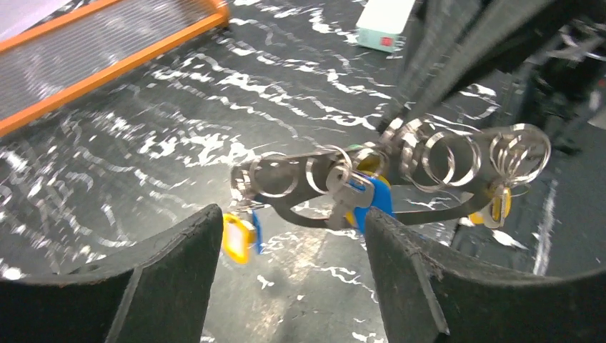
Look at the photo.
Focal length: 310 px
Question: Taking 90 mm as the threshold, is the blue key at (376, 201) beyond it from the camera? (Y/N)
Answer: Y

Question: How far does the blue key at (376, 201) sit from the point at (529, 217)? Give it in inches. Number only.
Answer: 10

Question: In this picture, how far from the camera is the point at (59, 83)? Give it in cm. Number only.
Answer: 43

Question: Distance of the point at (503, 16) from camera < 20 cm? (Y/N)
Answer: Y

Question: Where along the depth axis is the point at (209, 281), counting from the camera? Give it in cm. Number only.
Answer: 13

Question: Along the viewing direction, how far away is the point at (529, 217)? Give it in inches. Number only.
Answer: 12

